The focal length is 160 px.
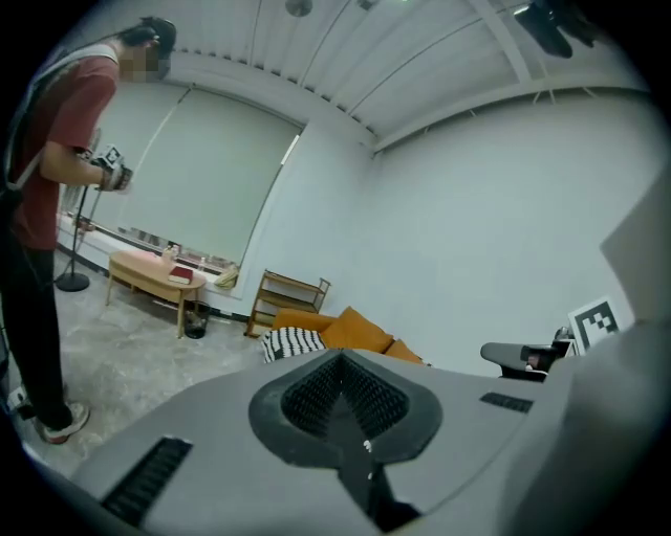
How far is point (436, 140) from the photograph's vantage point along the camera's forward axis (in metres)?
1.208

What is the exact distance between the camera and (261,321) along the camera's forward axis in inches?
66.90

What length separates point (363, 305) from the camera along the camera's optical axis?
1.456m

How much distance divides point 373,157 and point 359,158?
0.273 metres

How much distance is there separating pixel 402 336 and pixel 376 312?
31.6 centimetres

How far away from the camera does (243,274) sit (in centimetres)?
164.5

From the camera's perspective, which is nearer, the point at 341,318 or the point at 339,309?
the point at 341,318

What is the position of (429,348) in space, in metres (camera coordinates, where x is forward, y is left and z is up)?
(0.827, -0.556, -0.473)

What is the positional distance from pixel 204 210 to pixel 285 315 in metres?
1.576

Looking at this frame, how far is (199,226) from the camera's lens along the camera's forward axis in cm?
147.6

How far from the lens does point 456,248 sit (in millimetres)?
877

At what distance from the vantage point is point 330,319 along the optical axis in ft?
4.610

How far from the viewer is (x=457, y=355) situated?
2.221 feet

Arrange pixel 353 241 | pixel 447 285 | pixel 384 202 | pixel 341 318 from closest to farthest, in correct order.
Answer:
pixel 447 285
pixel 341 318
pixel 384 202
pixel 353 241

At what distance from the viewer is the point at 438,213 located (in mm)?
1058

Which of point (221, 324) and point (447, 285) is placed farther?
point (221, 324)

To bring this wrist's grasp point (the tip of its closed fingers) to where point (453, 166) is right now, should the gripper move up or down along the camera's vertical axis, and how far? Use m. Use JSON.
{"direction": "up", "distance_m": 0.921}

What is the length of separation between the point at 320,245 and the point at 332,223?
0.335 meters

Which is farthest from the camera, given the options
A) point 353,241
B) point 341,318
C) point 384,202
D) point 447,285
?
point 353,241

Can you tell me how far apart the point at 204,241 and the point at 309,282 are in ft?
4.591

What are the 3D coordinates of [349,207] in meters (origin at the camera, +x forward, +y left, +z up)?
(2.067, -0.161, 0.858)

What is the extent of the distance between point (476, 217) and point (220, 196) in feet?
8.004

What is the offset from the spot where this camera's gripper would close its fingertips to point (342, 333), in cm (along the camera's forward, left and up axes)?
(111.1, -2.8, -45.5)

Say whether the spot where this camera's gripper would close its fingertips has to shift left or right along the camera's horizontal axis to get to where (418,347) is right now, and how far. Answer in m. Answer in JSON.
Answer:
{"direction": "right", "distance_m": 0.507}

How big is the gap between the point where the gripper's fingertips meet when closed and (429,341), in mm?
993

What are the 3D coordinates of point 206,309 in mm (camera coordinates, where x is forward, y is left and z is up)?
(1392, 1421, -421)
